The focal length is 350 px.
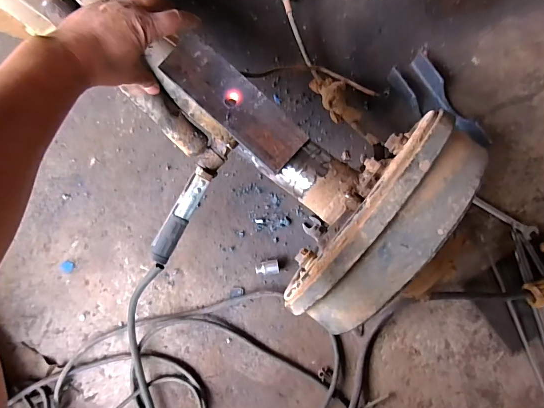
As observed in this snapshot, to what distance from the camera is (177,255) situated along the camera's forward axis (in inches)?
24.98

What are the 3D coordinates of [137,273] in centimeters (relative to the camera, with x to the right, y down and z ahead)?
(-24.3, 12.5, 63.3)

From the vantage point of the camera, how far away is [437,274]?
0.418m

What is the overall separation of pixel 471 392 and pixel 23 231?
82.6 cm

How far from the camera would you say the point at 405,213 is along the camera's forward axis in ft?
1.087

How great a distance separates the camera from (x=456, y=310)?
23.71 inches

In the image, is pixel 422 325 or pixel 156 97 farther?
pixel 422 325

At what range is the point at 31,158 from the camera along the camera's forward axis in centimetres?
27.6

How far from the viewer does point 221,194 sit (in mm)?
648

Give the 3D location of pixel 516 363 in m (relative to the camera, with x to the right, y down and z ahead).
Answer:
(0.391, 0.255, 0.583)

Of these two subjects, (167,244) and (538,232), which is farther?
(538,232)

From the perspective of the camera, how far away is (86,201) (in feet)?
2.127

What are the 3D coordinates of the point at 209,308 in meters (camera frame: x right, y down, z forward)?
(-0.110, 0.183, 0.621)

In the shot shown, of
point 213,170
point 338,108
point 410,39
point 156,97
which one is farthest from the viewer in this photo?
point 410,39

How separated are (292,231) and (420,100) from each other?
342 millimetres

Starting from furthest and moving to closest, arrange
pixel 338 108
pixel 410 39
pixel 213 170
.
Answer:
pixel 410 39
pixel 338 108
pixel 213 170

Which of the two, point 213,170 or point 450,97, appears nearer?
point 213,170

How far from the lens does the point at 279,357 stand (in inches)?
24.11

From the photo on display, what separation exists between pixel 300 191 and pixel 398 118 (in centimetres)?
29.3

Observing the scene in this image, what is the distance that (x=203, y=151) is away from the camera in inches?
20.74

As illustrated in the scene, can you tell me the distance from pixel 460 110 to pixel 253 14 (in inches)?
16.94

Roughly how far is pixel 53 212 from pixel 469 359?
0.770 meters

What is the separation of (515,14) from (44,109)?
79.7 cm
